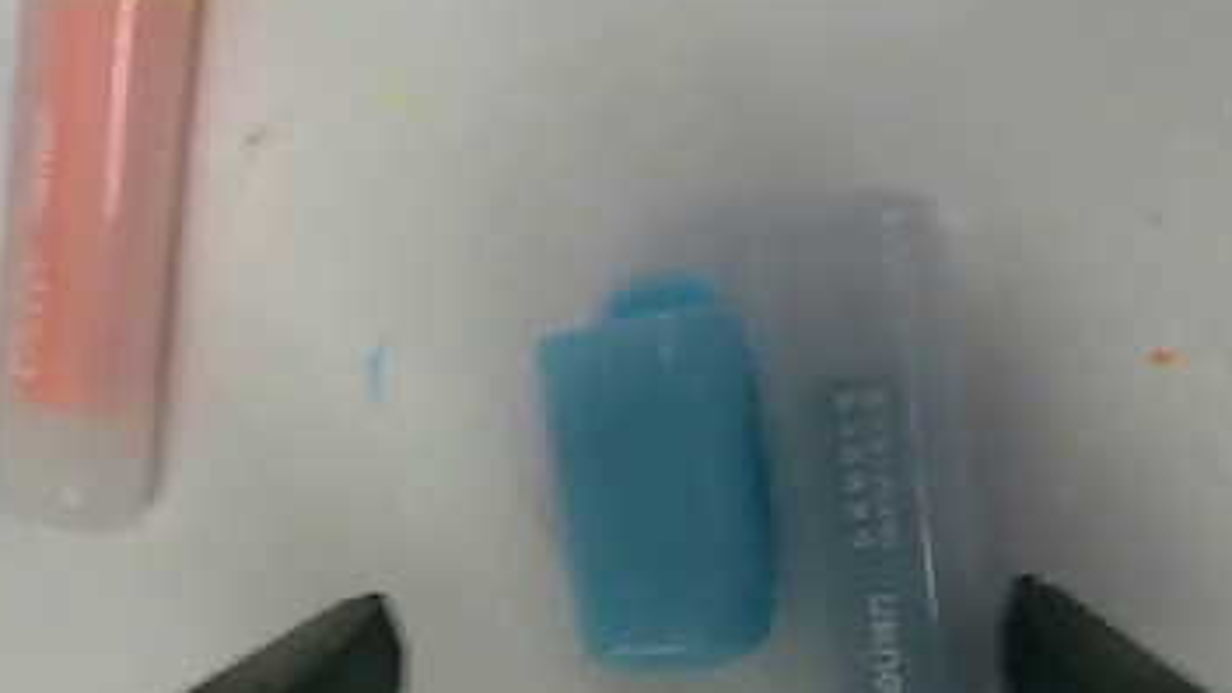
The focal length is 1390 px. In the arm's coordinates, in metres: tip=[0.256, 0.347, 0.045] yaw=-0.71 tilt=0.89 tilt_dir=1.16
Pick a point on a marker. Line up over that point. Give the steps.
Marker: at (106, 19)
Spot straight below the gripper: (717, 612)
Offset right in the image ≈ -0.083 m
Offset up in the image ≈ 0.074 m
Image right, in the arm's axes = (cos(yaw), sin(yaw)) = (cos(-0.71), sin(-0.71)) = (0.758, -0.652)
Image up, in the arm's axes = (-sin(yaw), cos(yaw)) = (0.652, 0.758)
Move = offset right × image right + offset up × image up = -0.083 × (0.758, -0.652) + 0.074 × (0.652, 0.758) = (-0.015, 0.110) m
Target = tip + move = (0.256, 0.347) + (-0.015, 0.110) = (0.241, 0.457) m
Length of the move = √((-0.015)² + 0.110²) = 0.111 m
Lined up before the move (within 0.02 m)? 0.111 ≥ 0.02, so no
